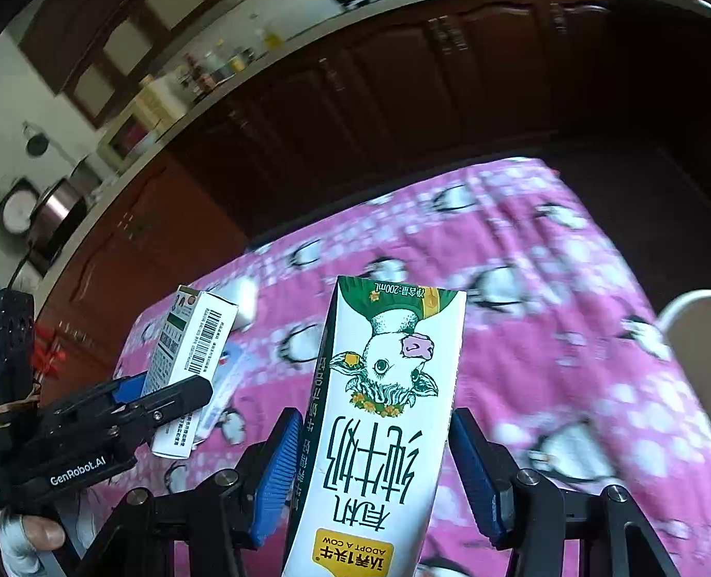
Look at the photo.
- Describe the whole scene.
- A black gripper with blue pads holds an upside-down milk carton over a table with a pink penguin-patterned cloth. To the left, a second gripper is next to a small white box with a barcode. Behind the table are dark reddish-brown kitchen cabinets, with a counter holding a pot, bottles and other items.
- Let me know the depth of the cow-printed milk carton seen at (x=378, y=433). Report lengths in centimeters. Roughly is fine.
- It's roughly 9 cm from the lens.
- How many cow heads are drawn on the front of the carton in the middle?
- There is one cow head drawn on it.
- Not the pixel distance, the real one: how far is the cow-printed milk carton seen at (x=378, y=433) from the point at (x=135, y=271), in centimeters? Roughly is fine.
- Approximately 118 cm.
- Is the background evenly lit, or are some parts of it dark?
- Some parts are dark, especially at the upper right.
